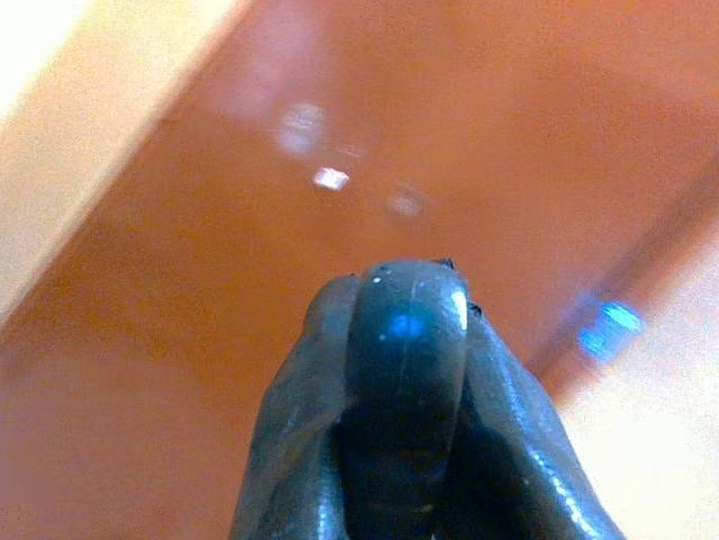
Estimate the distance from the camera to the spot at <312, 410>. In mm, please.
62
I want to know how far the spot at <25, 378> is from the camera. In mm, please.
890
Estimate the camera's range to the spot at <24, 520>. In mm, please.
864
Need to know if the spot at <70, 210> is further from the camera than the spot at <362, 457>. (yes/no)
Yes.
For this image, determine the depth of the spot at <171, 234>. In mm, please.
840
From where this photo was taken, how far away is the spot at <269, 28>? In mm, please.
830
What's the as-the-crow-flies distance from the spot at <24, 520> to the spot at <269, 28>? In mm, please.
1009
